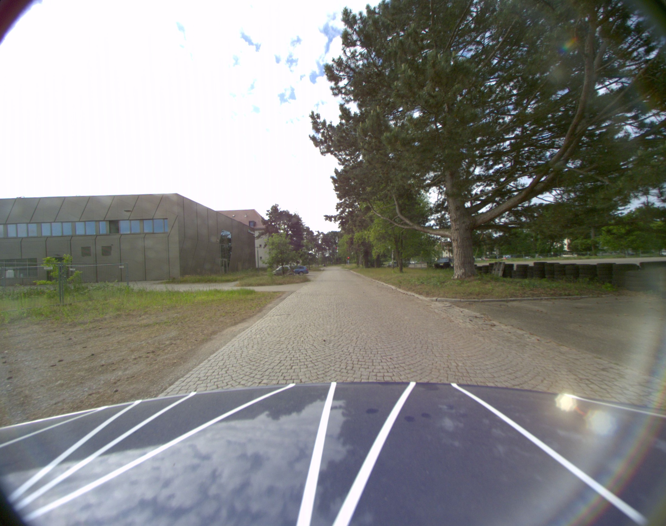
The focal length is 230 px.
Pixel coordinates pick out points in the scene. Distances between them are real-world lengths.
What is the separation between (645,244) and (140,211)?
114m

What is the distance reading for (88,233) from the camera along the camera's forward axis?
28.1 metres

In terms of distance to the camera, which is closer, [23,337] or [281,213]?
[23,337]

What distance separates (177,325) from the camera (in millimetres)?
7068

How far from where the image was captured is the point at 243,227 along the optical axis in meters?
46.9

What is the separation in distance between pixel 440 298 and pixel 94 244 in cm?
3607

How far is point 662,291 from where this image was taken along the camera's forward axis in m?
7.51

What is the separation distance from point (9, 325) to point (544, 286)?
777 inches

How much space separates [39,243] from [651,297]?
159 feet

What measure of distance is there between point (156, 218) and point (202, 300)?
885 inches

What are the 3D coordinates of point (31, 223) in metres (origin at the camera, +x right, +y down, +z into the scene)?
(-34.52, -4.79, 26.63)

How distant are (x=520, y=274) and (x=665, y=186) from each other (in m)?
13.0

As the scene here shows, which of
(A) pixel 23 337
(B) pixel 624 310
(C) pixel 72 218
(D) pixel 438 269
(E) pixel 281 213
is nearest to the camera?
(A) pixel 23 337

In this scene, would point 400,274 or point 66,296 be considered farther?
point 400,274

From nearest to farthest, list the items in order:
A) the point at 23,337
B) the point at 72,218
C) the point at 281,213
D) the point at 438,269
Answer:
the point at 23,337
the point at 438,269
the point at 72,218
the point at 281,213

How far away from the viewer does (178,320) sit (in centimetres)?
759

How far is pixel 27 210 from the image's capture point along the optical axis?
2644 cm

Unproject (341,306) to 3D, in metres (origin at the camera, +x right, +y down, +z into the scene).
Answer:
(0.28, 1.60, 9.14)

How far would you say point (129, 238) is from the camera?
26.6m

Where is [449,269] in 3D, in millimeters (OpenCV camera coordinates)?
(10698, 356, 21724)

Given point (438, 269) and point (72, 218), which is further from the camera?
point (72, 218)

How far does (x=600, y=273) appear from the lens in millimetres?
10804

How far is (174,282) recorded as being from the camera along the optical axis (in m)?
22.6
